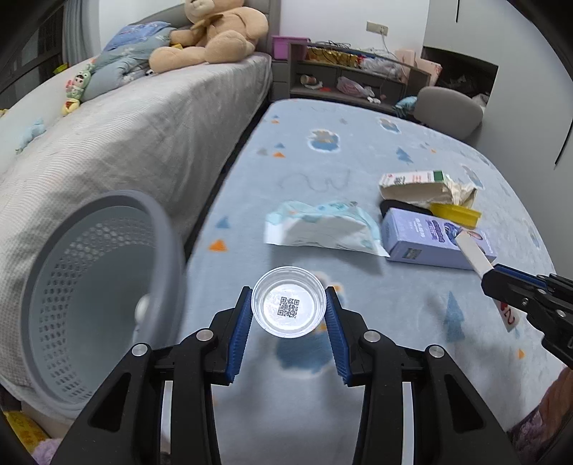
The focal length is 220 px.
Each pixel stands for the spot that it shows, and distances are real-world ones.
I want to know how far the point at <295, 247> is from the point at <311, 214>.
~1.7in
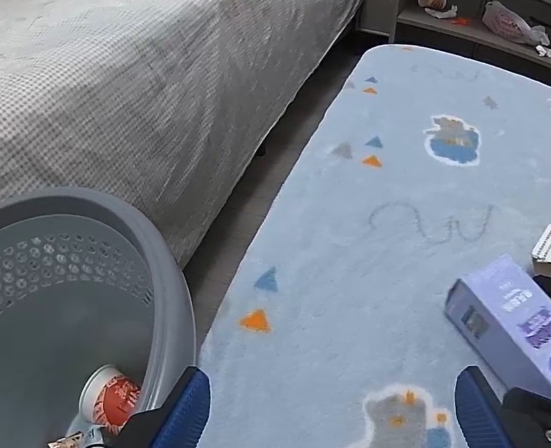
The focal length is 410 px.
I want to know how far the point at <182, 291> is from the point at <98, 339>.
~8.4in
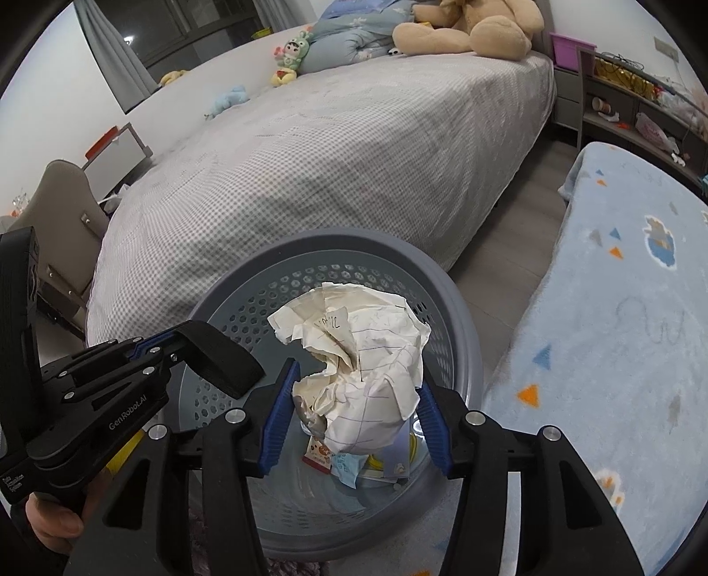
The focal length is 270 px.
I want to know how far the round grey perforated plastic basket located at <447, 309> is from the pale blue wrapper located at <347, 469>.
~10.9in
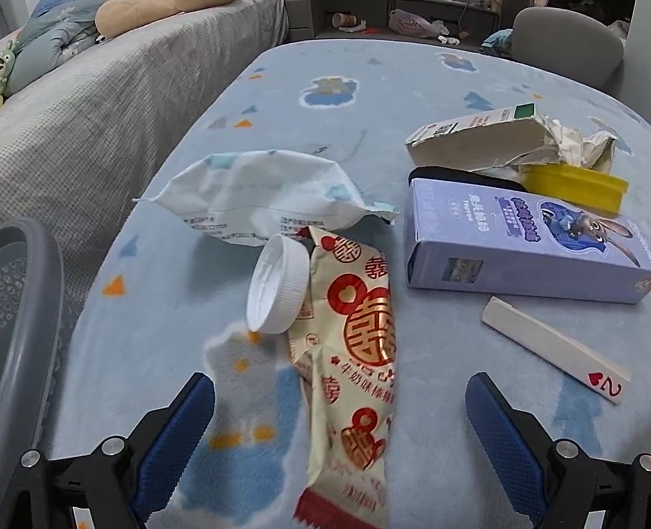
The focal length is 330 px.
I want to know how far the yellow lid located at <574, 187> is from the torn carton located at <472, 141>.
~2.4in
